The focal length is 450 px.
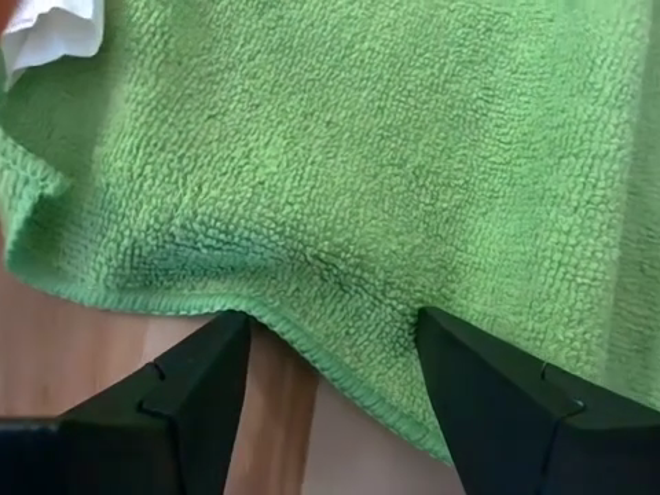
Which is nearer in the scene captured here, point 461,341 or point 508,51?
point 461,341

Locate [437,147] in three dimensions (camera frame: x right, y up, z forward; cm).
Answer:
(2.6, 2.5, 11.2)

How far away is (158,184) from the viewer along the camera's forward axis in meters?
0.096

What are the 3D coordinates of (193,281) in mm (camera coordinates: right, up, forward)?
(-32, -8, 102)

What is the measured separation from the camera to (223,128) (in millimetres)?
101

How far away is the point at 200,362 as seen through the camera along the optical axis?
2.86 inches

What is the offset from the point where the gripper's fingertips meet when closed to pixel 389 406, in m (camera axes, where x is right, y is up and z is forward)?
(0.011, -0.017, -0.006)

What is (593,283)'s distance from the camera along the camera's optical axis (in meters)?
0.106

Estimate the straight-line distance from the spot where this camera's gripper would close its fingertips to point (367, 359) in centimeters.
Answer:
1.0

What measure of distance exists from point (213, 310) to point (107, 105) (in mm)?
53

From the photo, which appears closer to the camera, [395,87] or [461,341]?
[461,341]

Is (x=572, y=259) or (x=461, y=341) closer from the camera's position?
(x=461, y=341)

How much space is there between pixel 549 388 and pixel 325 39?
0.295 ft

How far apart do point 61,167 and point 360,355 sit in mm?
81

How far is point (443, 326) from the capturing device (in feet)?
0.307

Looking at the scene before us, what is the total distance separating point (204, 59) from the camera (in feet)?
0.335

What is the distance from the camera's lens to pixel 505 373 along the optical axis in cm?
7.3

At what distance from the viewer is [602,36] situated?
11.4 centimetres

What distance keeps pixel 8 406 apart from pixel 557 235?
0.441 feet

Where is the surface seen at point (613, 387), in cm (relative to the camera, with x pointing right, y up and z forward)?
(6.8, -3.4, 11.0)

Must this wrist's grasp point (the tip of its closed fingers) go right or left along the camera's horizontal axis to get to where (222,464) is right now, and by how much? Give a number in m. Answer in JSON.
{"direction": "left", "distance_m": 0.022}

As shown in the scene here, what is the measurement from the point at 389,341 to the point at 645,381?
2.54 inches

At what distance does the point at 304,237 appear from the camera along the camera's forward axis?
3.85 inches

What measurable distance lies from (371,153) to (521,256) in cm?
4.3

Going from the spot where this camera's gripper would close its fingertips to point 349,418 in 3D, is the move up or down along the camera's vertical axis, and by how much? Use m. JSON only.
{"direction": "down", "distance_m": 0.021}
